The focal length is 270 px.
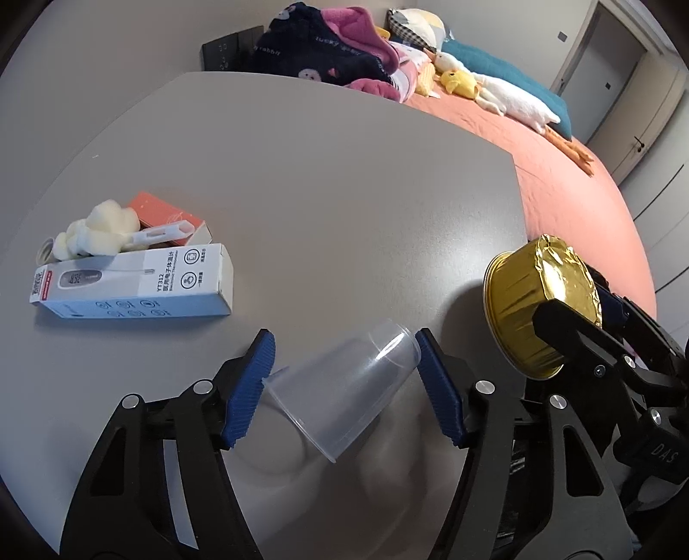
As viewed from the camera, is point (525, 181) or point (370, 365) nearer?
point (370, 365)

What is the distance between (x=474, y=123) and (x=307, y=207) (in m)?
1.02

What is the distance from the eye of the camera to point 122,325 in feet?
0.35

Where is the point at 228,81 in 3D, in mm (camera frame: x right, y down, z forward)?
(-150, -247, 248)

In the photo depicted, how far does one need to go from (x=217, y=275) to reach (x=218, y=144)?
143mm

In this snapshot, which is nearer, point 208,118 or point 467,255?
point 467,255

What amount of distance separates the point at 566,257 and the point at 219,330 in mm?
180

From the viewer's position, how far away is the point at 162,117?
20.0 cm

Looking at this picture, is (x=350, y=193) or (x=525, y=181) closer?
(x=350, y=193)

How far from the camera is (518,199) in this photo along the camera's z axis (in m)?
0.21

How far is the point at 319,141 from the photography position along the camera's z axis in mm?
196

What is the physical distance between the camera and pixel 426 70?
3.089ft

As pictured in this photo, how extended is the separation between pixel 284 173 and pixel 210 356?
0.420 feet

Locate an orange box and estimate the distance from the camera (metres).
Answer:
[165, 213], 0.122 metres

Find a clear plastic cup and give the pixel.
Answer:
(339, 392)

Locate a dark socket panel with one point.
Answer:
(223, 50)

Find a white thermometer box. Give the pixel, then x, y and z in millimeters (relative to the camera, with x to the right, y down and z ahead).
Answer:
(133,282), at (-99, 4, 94)

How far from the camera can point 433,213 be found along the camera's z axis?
0.17m

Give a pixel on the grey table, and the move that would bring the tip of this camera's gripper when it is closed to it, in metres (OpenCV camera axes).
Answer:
(322,194), offset (-0.014, -0.087, 0.038)

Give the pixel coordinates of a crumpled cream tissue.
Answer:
(94, 233)

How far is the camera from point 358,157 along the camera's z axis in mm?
192

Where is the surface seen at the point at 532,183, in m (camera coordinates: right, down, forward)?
(0.657, -0.319, 0.721)

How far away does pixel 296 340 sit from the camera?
123 mm
